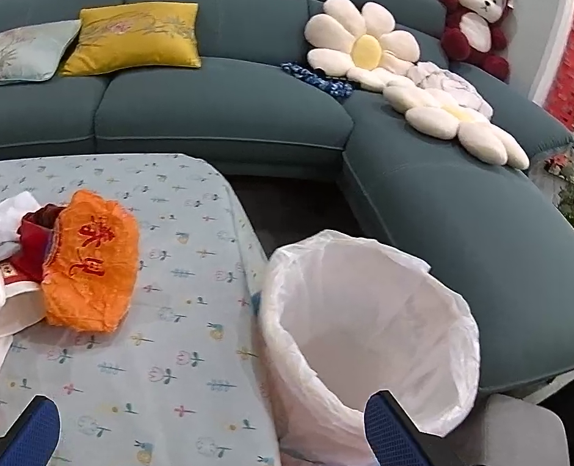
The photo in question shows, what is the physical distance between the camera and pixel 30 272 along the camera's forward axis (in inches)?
11.76

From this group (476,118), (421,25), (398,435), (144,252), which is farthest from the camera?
(421,25)

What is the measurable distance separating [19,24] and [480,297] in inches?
65.36

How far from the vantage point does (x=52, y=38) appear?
92.7 cm

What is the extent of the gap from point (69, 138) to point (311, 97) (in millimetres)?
680

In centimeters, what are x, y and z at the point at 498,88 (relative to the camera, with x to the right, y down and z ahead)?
(98.1, -68.1, 144.3)

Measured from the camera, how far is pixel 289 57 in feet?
4.475

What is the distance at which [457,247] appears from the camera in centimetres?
66.6

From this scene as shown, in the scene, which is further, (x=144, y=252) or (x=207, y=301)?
(x=144, y=252)

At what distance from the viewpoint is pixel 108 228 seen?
1.044ft

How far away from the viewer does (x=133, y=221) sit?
0.338m

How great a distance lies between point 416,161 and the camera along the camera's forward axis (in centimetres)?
87.9

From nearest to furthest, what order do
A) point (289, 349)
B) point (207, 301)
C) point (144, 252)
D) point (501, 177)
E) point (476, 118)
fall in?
point (289, 349), point (207, 301), point (144, 252), point (501, 177), point (476, 118)

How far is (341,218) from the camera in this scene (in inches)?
52.64

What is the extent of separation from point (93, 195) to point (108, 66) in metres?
0.873

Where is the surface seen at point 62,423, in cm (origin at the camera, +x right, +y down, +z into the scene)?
(-17.3, 14.7, 23.1)

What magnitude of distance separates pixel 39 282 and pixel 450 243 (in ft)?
2.174

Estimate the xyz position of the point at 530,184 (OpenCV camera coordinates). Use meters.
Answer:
(0.784, -0.185, 1.023)

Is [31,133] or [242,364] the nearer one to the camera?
[242,364]

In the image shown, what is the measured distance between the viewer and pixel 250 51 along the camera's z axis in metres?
1.315

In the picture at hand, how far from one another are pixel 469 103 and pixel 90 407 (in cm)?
159.1

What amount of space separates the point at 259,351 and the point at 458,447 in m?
0.488

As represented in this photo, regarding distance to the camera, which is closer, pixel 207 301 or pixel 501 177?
pixel 207 301
